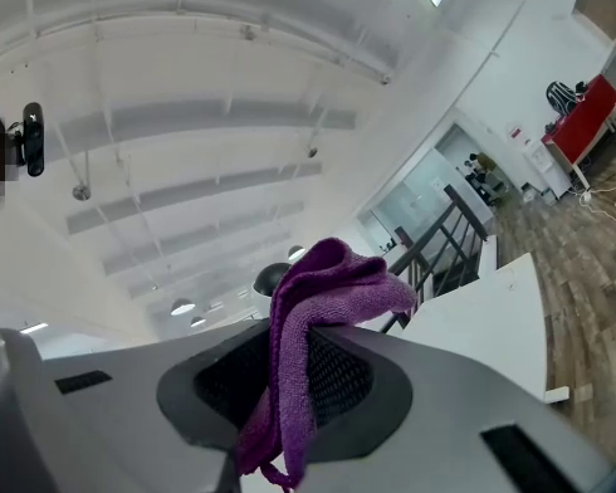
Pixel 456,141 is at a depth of four hundred five centimetres.
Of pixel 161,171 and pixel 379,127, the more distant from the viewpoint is pixel 379,127.
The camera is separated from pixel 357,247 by five hundred ninety centimetres.
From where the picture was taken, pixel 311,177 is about five hundred twenty-one centimetres away.
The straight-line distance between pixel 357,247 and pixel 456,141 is four hundred twenty centimetres.
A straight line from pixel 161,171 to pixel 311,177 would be three hundred eighty-two centimetres long.
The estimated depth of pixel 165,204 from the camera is two hundred eighty-seven centimetres.
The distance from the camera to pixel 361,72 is two hundred forty-eight centimetres.
